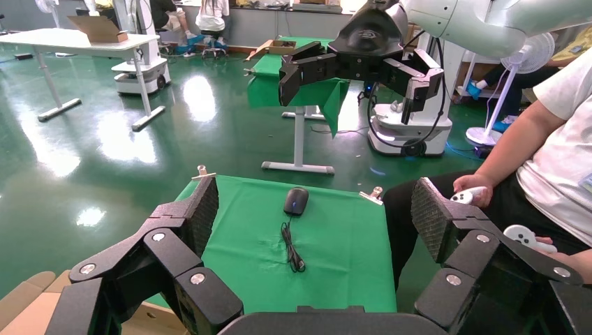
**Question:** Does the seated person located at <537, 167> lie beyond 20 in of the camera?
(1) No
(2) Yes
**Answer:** (2) Yes

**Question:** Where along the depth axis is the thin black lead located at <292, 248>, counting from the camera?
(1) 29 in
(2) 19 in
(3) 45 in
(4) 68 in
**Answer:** (1) 29 in

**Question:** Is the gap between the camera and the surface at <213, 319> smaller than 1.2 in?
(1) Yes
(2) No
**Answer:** (2) No

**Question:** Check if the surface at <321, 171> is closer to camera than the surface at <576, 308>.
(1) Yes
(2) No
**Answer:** (2) No

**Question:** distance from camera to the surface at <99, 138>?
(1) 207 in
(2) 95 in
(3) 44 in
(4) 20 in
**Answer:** (2) 95 in

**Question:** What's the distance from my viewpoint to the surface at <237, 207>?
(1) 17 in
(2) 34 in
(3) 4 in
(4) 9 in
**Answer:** (2) 34 in

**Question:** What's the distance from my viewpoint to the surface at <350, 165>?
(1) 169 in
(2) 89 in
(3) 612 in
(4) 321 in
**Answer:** (2) 89 in

